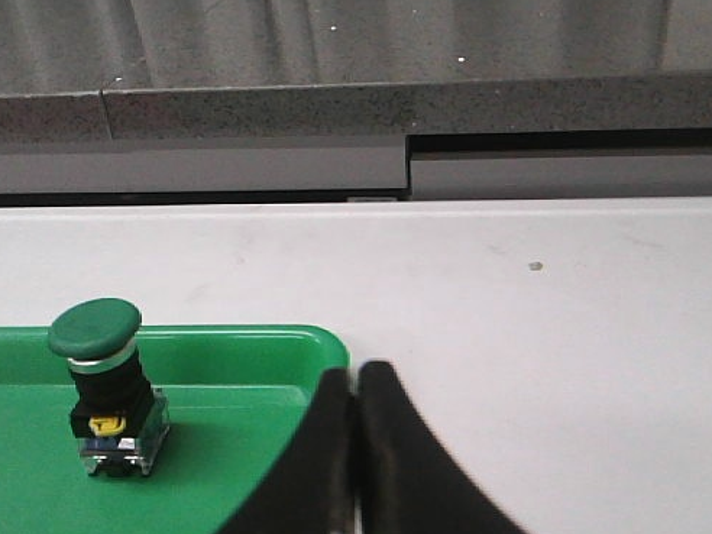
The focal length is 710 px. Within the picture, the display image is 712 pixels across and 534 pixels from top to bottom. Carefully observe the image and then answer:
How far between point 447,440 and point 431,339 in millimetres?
76

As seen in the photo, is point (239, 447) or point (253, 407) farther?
point (253, 407)

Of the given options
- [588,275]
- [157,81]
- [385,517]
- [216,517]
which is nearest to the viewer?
[385,517]

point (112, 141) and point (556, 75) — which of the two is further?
point (112, 141)

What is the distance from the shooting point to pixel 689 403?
35.4 centimetres

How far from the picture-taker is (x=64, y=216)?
0.570m

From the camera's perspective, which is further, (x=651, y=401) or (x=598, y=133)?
(x=598, y=133)

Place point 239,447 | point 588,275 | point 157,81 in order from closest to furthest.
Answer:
point 239,447
point 588,275
point 157,81

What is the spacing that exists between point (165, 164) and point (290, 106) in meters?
0.123

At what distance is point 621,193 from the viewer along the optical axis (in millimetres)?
538

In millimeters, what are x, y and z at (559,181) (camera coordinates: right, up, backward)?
(153, 65, -537)

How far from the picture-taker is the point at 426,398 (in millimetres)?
368

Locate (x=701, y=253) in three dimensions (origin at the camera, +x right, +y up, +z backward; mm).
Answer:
(220, 9, -461)

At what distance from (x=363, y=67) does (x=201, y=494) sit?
0.331 meters

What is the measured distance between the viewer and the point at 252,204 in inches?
22.27

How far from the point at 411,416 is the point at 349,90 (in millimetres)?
427

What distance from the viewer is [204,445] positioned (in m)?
0.350

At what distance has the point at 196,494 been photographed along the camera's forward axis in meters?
0.325

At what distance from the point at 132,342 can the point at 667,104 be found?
0.375 m

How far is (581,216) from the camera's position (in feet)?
1.677

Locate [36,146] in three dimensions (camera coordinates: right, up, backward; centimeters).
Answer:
(-25.4, 9.6, -56.5)

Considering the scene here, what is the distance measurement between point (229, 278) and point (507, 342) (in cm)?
18.8

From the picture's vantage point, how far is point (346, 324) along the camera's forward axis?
424 millimetres
